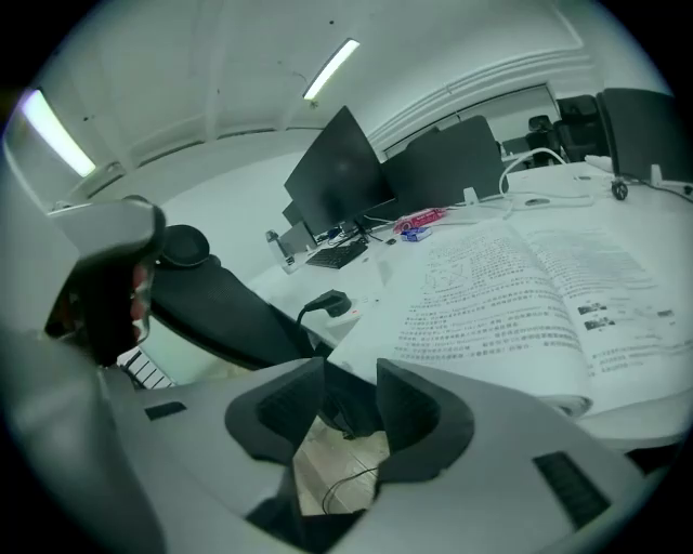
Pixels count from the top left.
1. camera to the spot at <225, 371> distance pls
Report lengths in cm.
~183 cm.
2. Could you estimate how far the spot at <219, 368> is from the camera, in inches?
~77 in.
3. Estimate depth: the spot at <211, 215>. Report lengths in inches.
~78 in.
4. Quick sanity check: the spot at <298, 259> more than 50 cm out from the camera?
Yes.
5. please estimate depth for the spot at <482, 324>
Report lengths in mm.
~127 mm.
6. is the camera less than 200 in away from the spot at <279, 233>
Yes.
